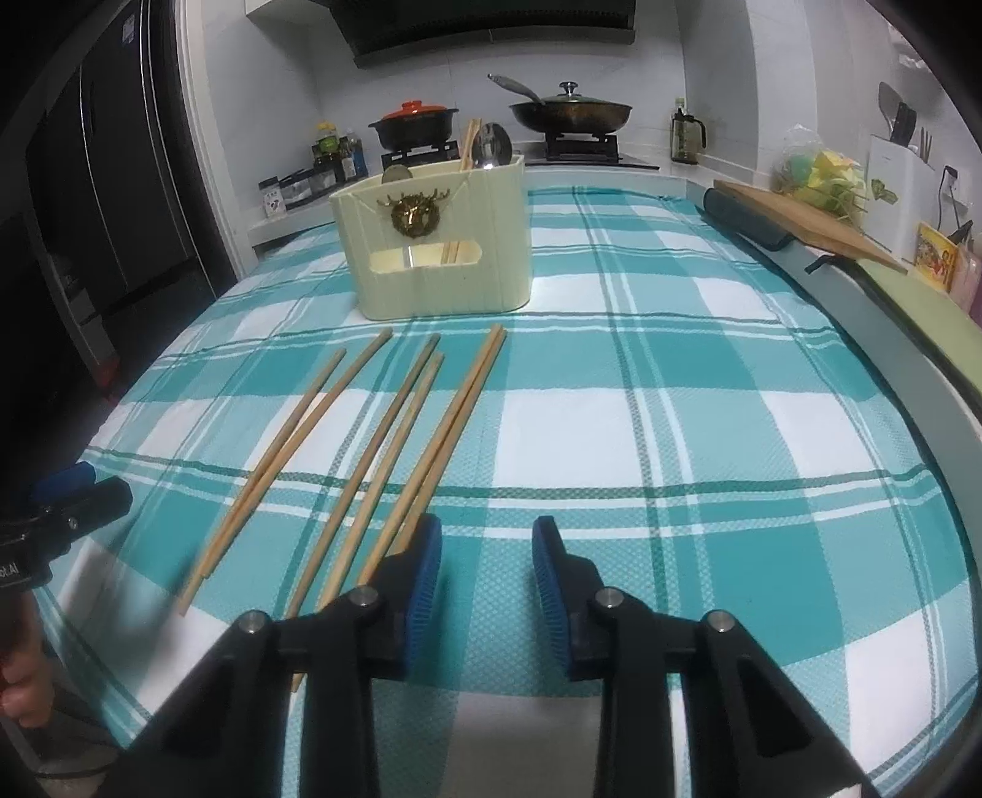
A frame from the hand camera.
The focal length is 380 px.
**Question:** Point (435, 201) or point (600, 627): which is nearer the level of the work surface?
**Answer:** Point (600, 627)

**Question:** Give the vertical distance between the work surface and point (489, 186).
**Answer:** Roughly 10.9 cm

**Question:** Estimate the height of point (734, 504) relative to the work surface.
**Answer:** Roughly 0.0 cm

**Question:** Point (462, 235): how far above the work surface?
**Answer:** Roughly 7.1 cm

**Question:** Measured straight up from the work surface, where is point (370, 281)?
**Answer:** Roughly 3.9 cm

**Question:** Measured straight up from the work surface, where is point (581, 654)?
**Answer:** Roughly 7.3 cm

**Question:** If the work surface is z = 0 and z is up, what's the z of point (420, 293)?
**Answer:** Roughly 2.3 cm

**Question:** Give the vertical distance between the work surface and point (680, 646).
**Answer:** Roughly 6.9 cm

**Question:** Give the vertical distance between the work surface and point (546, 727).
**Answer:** Roughly 0.0 cm

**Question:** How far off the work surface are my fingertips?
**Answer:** Roughly 3.7 cm

